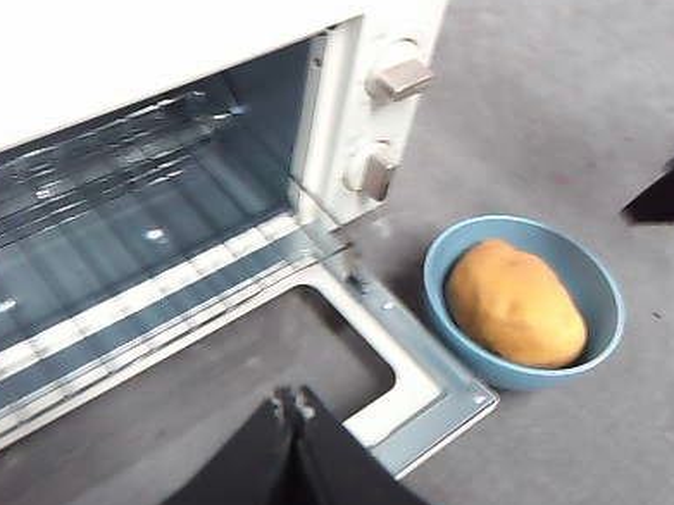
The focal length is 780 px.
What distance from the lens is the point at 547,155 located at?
0.665 metres

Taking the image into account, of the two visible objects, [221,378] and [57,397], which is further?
[221,378]

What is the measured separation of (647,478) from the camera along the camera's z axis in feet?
1.582

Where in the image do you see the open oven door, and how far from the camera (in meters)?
(418, 392), 0.459 meters

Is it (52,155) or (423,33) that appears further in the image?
(52,155)

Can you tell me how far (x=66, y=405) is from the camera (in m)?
0.423

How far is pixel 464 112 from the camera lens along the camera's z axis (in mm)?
687

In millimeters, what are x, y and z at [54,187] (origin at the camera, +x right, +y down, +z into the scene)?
(-188, -44, 512)

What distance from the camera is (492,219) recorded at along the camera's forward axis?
1.709 ft

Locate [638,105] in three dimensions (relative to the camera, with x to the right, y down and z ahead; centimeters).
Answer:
(27.0, -13.2, 72.4)

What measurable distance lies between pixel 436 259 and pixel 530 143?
0.704 feet

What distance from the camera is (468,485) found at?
0.464 m

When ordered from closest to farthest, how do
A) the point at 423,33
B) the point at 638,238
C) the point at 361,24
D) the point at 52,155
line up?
the point at 361,24, the point at 423,33, the point at 52,155, the point at 638,238

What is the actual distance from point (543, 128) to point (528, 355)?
27.9cm

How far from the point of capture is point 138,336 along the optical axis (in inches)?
17.72

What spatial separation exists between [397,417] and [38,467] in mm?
203

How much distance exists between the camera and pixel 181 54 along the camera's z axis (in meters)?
0.341

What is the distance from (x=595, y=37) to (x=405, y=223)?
0.336 m
